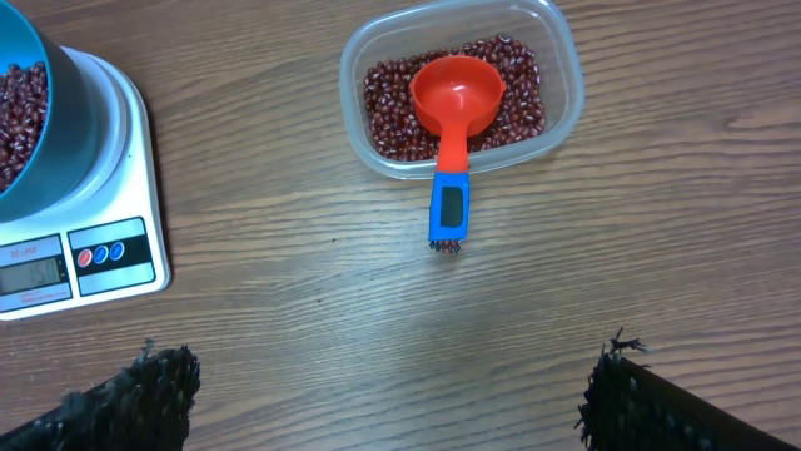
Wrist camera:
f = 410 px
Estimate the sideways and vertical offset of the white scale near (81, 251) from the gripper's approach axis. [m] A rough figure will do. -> left: 0.26 meters / down: 0.09 meters
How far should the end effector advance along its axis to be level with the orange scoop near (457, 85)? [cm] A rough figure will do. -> around 26 centimeters
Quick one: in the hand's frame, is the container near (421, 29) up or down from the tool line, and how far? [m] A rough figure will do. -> up: 0.08 meters
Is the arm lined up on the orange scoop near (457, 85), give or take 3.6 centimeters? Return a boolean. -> false
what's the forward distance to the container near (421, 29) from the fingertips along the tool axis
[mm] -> around 252 millimeters
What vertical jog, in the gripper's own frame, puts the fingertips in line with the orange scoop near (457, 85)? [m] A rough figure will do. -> up: 0.04 meters
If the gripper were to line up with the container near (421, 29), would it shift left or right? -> right
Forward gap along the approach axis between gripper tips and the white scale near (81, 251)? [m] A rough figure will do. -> around 0.22 meters
